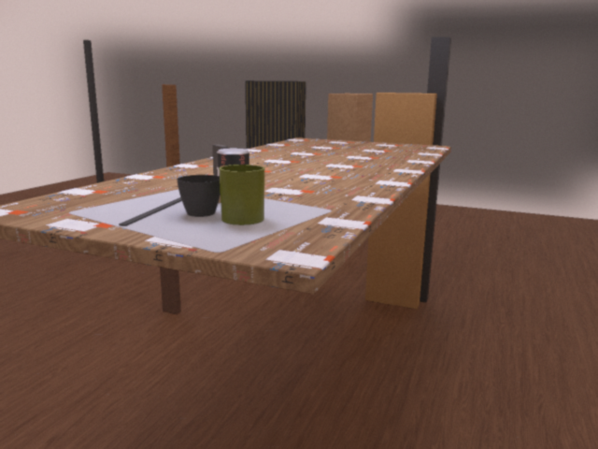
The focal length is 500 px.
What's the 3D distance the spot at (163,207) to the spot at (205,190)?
136 mm
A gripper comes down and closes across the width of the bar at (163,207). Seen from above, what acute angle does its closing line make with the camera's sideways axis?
14°
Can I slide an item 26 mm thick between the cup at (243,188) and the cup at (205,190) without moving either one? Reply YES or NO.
NO
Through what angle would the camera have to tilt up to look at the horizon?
16°
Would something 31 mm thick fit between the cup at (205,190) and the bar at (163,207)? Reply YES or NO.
YES
